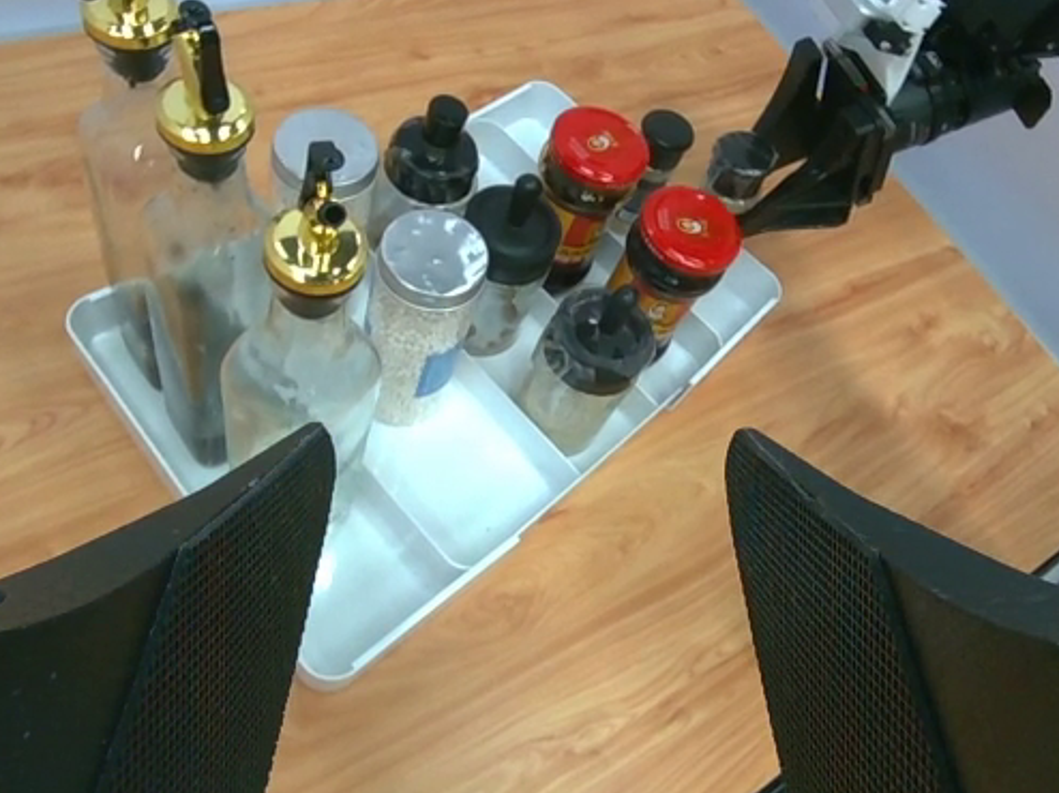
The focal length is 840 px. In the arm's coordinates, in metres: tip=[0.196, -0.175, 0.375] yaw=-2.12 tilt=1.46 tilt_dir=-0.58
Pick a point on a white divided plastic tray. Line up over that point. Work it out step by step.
White divided plastic tray: at (431, 515)
Spot straight below the gripper: (359, 751)
Gap right in the picture ≈ 0.028 m
Gap up in the picture ≈ 0.134 m
Picture right, in the arm's axes = (cos(yaw), sin(yaw)) = (cos(-2.12), sin(-2.12)) = (-0.522, -0.853)
Picture up, in the arm's axes = (-sin(yaw), cos(yaw)) = (0.853, -0.522)
Move = gap right · picture right + gap up · picture up = 0.028 · (-0.522, -0.853) + 0.134 · (0.853, -0.522) = (0.100, -0.094) m
New position = tip + move = (0.196, -0.175) + (0.100, -0.094) = (0.296, -0.269) m
Length of the move = √(0.100² + (-0.094)²) = 0.137 m
Lined up before moving (within 0.02 m)? 0.137 ≥ 0.02, so no
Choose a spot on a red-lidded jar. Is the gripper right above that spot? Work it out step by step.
Red-lidded jar: at (684, 234)
Spot straight below the gripper: (359, 751)
Gap right in the picture ≈ 0.152 m
Gap up in the picture ≈ 0.272 m
Picture right, in the arm's axes = (cos(yaw), sin(yaw)) = (cos(-2.12), sin(-2.12)) = (-0.522, -0.853)
Picture up, in the arm's axes = (-sin(yaw), cos(yaw)) = (0.853, -0.522)
Move = gap right · picture right + gap up · picture up = 0.152 · (-0.522, -0.853) + 0.272 · (0.853, -0.522) = (0.153, -0.272) m
New position = tip + move = (0.196, -0.175) + (0.153, -0.272) = (0.349, -0.447) m
Length of the move = √(0.153² + (-0.272)²) = 0.312 m
Lined up (within 0.02 m)? 0.312 ≥ 0.02, so no
